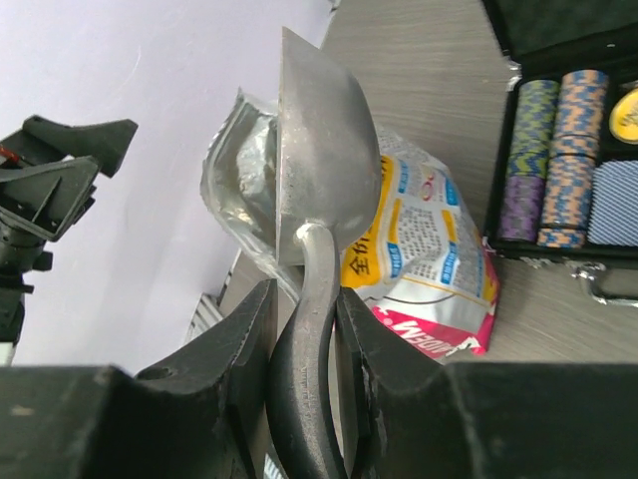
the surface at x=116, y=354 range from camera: 936 mm
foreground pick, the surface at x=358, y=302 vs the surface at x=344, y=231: the surface at x=358, y=302
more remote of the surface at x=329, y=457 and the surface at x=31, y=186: the surface at x=31, y=186
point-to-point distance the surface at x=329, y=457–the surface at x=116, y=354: 977 mm
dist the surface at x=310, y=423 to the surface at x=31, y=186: 373 mm
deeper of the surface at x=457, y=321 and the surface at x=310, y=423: the surface at x=457, y=321
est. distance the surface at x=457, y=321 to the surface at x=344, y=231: 271 mm
